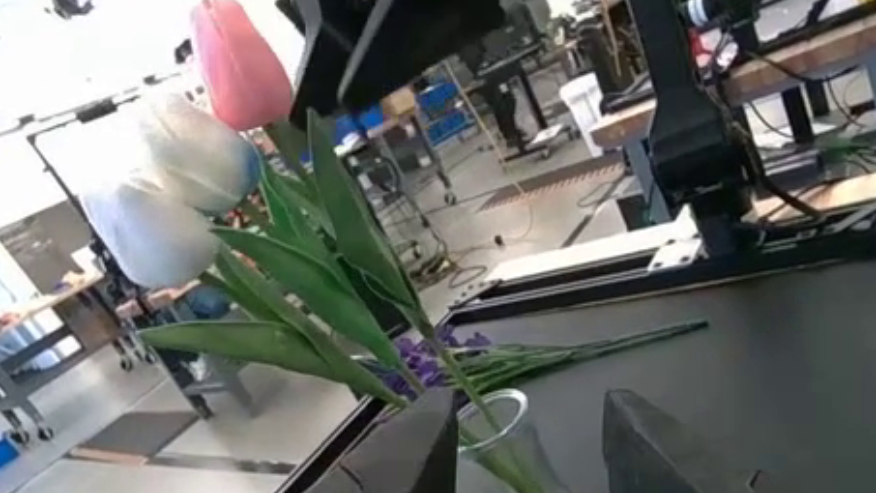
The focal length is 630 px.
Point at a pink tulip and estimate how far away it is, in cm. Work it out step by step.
Position in the image: (240, 66)
Endpoints: (202, 72), (272, 49)
Span in pixels = √((272 - 202)² + (72 - 49)²) = 74 px
True span ≈ 2.6 cm
Depth = focal length · true span / span in pixels = 630 · 2.6 / 74 = 22.1 cm
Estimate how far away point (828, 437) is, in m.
0.386
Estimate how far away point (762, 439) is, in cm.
41.0
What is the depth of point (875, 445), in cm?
36.4
